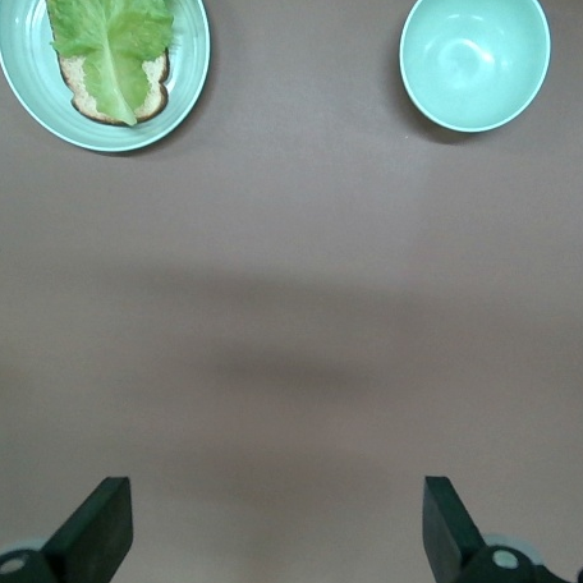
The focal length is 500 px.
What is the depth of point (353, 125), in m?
0.494
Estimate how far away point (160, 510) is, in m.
0.589
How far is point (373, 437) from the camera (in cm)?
56.9
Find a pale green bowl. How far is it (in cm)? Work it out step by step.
Pixel: (474, 46)
Opposite edges: (400, 60), (549, 60)
Span in pixels = 549 − 400 = 149 px
Physical span ≈ 13.2 cm
Distance from the camera = focal length × physical span ÷ span in pixels = 500 × 13.2 ÷ 149 = 44.3 cm
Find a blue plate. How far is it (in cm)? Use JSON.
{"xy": [28, 59], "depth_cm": 46.5}
